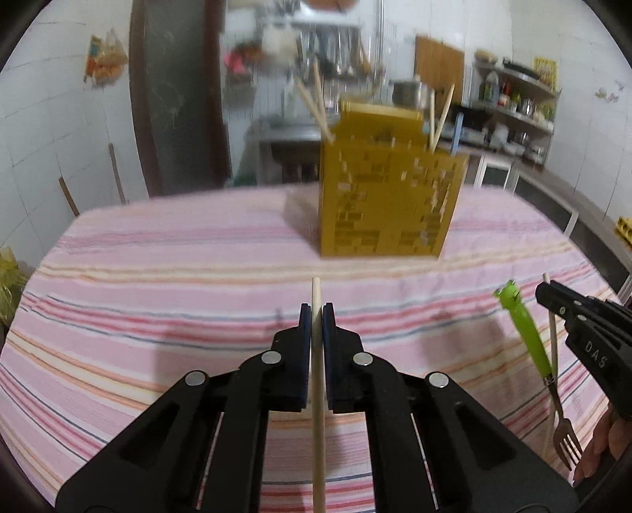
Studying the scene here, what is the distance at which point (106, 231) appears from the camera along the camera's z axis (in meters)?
0.295

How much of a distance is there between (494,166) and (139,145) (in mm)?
2226

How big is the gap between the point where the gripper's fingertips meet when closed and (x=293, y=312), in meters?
0.083

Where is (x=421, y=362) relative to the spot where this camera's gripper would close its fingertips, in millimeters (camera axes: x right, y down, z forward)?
(84, 54, 37)

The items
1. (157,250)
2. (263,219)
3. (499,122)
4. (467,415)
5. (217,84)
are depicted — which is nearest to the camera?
(467,415)

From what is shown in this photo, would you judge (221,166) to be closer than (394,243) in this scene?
No

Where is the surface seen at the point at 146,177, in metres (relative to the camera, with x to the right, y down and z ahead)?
(-1.177, -0.516, 1.346)

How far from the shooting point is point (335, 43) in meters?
0.999

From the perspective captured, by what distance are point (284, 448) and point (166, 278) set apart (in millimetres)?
206

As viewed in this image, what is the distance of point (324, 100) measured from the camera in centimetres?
121.3

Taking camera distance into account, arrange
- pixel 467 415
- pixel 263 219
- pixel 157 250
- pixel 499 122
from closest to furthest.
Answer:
pixel 467 415, pixel 157 250, pixel 263 219, pixel 499 122

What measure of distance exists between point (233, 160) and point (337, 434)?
1.561 meters

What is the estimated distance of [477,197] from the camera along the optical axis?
416mm

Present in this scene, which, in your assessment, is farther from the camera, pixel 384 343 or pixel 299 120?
pixel 299 120

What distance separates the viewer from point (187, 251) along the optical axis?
0.880ft

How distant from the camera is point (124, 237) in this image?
0.938ft

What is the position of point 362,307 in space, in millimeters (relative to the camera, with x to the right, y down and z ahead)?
(42, 50, 214)

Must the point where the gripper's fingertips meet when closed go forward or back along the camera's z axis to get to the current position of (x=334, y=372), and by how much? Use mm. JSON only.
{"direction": "back", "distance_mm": 58}

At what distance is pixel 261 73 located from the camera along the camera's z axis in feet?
3.603

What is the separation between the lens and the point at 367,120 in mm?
251

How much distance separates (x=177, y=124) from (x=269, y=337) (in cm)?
157.5

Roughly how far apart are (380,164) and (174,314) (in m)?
0.239

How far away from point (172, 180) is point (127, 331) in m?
1.593

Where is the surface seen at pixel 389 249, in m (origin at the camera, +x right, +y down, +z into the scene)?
(0.084, -0.002, 0.271)

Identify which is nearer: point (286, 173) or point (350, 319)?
point (350, 319)

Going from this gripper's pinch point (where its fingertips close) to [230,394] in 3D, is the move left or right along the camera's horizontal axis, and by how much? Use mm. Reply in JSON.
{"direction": "left", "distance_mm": 24}

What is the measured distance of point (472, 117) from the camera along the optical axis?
1048mm
